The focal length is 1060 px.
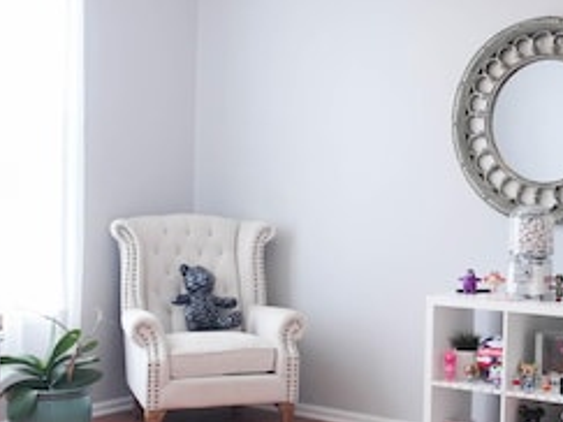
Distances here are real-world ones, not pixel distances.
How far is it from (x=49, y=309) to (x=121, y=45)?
4.52 feet

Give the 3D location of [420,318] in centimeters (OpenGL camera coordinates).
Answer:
(66, -51, -498)

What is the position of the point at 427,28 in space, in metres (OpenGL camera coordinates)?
(0.69, 0.85, -4.94)

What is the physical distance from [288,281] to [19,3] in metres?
1.87

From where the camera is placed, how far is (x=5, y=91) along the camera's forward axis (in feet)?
15.7

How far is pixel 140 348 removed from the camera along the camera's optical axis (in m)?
4.67

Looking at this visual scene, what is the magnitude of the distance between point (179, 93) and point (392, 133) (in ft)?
4.24

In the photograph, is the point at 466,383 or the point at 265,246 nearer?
the point at 466,383

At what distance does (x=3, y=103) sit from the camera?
478 cm

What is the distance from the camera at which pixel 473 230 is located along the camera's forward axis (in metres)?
4.79

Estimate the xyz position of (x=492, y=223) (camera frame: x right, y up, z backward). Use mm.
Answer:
(954, -58, -4729)

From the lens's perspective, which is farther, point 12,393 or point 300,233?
point 300,233

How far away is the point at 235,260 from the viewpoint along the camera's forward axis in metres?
5.34

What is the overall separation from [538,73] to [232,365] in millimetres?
1854

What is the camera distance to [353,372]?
523 cm

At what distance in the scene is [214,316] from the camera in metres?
5.08

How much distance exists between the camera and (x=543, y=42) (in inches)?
178

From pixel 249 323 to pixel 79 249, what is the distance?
2.86 ft

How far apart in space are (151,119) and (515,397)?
95.9 inches

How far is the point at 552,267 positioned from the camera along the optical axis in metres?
4.41
